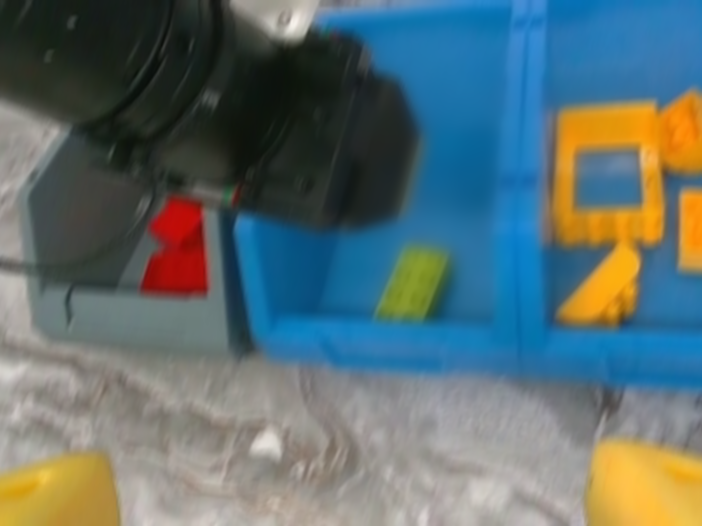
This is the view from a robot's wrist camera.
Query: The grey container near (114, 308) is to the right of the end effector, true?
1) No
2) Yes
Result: 1
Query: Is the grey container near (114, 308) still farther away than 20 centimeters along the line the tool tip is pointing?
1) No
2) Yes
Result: 2
